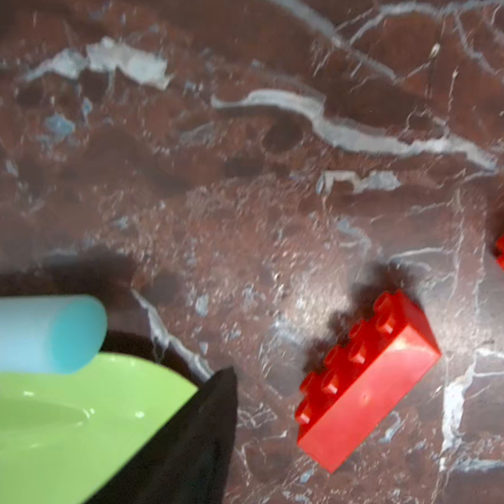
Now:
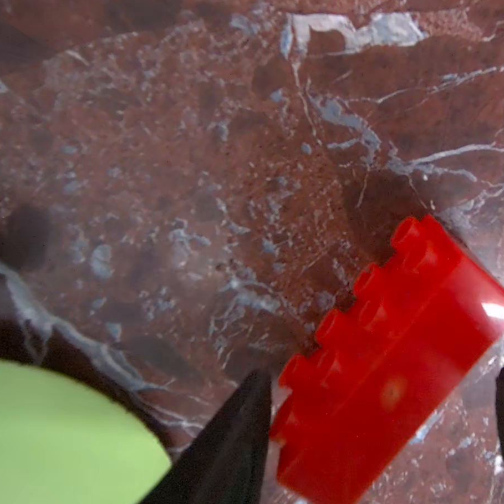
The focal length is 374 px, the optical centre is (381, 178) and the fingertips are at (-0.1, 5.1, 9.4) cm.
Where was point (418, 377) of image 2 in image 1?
[380, 393]
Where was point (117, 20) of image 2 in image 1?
[228, 172]
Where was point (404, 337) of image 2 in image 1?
[372, 368]
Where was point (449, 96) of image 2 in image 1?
[414, 219]
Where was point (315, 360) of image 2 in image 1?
[322, 376]
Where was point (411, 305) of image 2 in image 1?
[378, 350]
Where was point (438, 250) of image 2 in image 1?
[396, 317]
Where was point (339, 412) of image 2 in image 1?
[333, 409]
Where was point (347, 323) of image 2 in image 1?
[343, 355]
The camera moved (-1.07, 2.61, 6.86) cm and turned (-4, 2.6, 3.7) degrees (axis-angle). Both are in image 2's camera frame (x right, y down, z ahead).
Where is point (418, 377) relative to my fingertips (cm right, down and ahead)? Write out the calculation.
Same point in image 1: (380, 393)
Lens distortion: small
With the camera's turn undone = (380, 393) rotated by (4, -2.6, -3.7) degrees = (376, 360)
Shift in x = 376 - 418 = -42 px
Pixels from centre = 376 - 381 = -5 px
Depth = (focal length * move right - pixels from centre * move ahead) / shift = (374 * (-1.07) - (-5) * 6.86) / (-42) = (-400.18 - (-34.3)) / (-42) = -365.88 / (-42) = 8.7 cm
Right of the camera: about 0.9 cm
Down from the camera: about 4.3 cm
Offset = (right, down, depth) - fingertips = (0.9, 4.3, 8.7) - (-0.1, 5.1, 9.4) = (1.0, -0.8, -0.7) cm
Would the fingertips close on that exact spot? yes
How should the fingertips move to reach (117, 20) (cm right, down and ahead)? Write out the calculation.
Same point in image 1: (228, 172)
Lens distortion: small
With the camera's turn undone = (228, 172) rotated by (4, -2.6, -3.7) degrees = (206, 156)
Shift in y = 156 - 20 = 136 px
Pixels from centre = 156 - 178 = -22 px
Depth = (focal length * move down - pixels from centre * move ahead) / shift = (374 * 2.61 - (-22) * 6.86) / 136 = (976.14 - (-150.92)) / 136 = 1127.06 / 136 = 8.3 cm
Right of the camera: about -5.9 cm
Down from the camera: about -3.3 cm
Offset = (right, down, depth) - fingertips = (-5.9, -3.3, 8.3) - (-0.1, 5.1, 9.4) = (-5.8, -8.4, -1.1) cm
Would the fingertips close on that exact spot? no
